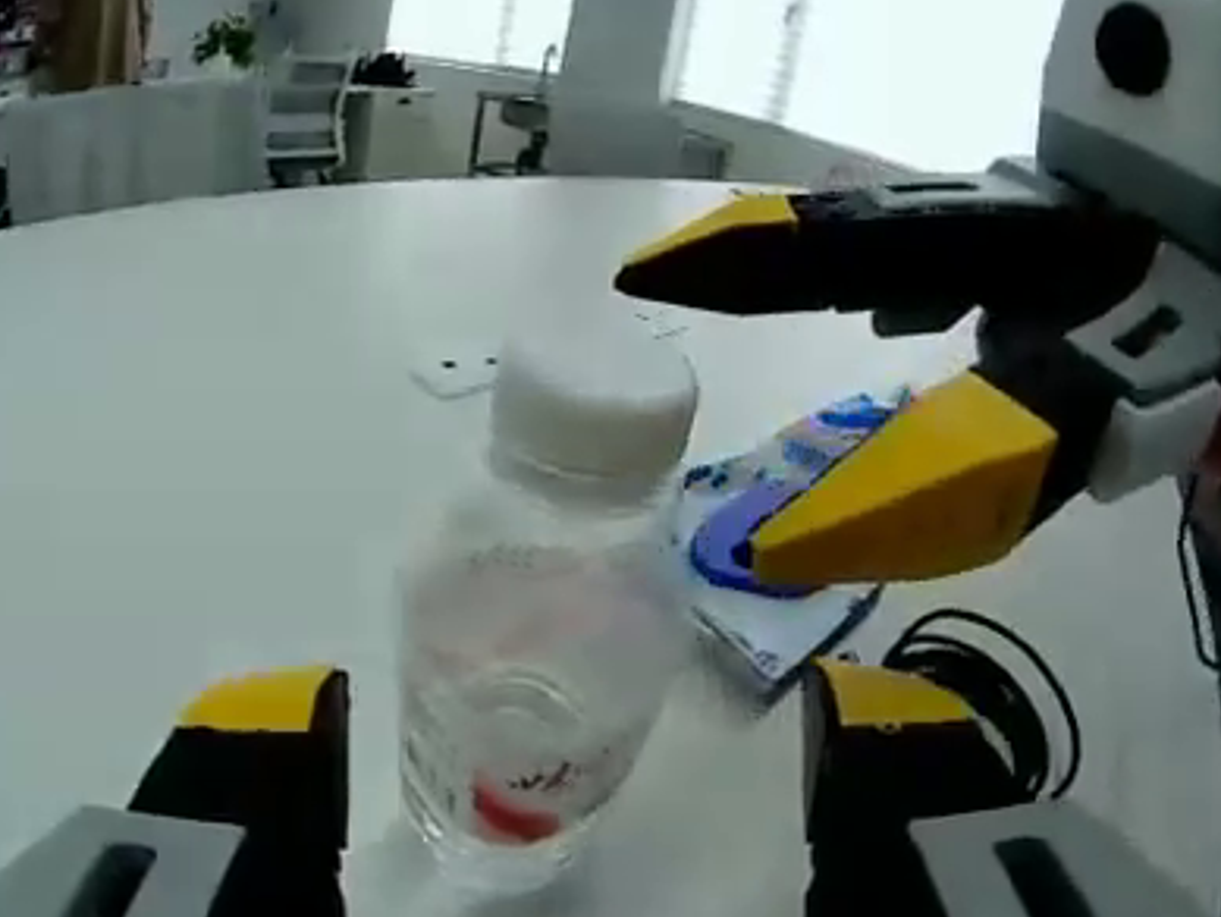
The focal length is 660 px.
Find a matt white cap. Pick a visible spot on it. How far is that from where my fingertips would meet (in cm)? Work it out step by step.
Where the fingertips would meet: at (563, 638), depth ≈ 12.4 cm
Matt white cap: at (597, 403), depth ≈ 9.2 cm
Forward = object depth - fingertip depth = 9.2 - 12.4 = -3.2 cm
Right of the fingertips ≈ 0.6 cm
Down from the fingertips ≈ -4.8 cm
Straight-line distance = √(forward² + right² + down²) = √((-3.2)² + 0.6² + (-4.8)²) = 5.8 cm
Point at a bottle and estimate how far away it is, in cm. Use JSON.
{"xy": [547, 632], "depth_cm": 10.4}
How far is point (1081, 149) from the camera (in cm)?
12.1
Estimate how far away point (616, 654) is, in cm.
11.0
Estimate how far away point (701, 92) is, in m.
2.805
